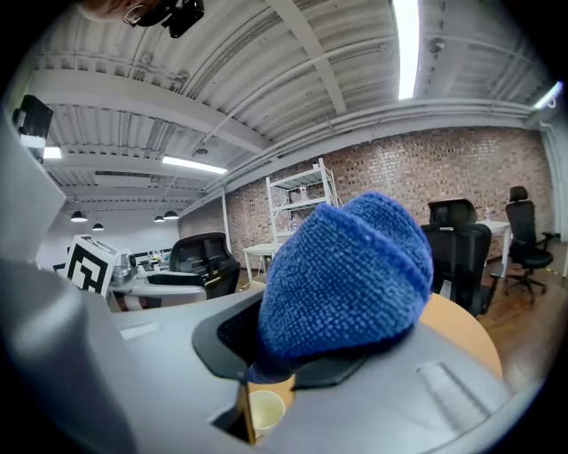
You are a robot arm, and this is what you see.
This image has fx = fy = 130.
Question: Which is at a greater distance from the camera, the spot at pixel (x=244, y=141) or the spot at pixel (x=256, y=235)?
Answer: The spot at pixel (x=256, y=235).

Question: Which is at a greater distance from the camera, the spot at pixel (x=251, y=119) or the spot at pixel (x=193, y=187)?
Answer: The spot at pixel (x=193, y=187).

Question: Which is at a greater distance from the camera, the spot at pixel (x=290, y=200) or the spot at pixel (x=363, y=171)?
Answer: The spot at pixel (x=290, y=200).

